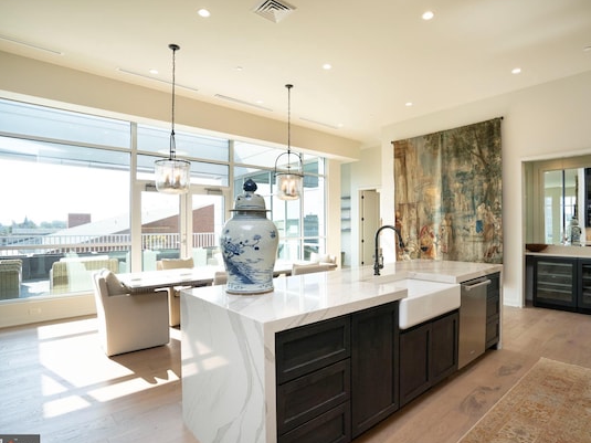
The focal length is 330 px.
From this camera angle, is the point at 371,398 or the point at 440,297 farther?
the point at 440,297

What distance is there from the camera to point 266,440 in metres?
1.42

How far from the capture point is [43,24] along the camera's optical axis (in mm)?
3608

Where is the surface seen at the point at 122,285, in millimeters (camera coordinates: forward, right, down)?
(3642, -1853, 691)

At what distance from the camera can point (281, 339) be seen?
1467 millimetres

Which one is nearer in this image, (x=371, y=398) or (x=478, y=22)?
(x=371, y=398)

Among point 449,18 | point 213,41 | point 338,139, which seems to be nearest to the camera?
point 449,18

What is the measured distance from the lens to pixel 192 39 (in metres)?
3.77

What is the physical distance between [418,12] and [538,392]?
350 cm

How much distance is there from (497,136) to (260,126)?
4.23m

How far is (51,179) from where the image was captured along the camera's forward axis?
16.5 ft

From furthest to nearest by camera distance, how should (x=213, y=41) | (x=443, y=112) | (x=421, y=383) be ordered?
(x=443, y=112), (x=213, y=41), (x=421, y=383)

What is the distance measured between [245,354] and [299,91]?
458 centimetres

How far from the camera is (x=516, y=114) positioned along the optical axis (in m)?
4.94

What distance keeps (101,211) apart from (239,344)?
15.6 feet

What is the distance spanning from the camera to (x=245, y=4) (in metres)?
3.14

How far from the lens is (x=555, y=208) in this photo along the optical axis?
4959mm

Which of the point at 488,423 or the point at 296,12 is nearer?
the point at 488,423

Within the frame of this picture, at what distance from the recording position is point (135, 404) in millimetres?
2489

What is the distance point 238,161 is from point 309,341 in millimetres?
5677

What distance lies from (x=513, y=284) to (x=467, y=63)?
3395mm

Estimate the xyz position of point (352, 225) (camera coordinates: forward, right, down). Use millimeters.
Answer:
(8957, 1612, 124)

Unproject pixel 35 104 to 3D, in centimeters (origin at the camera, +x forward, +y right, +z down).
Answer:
(480, -359, -163)
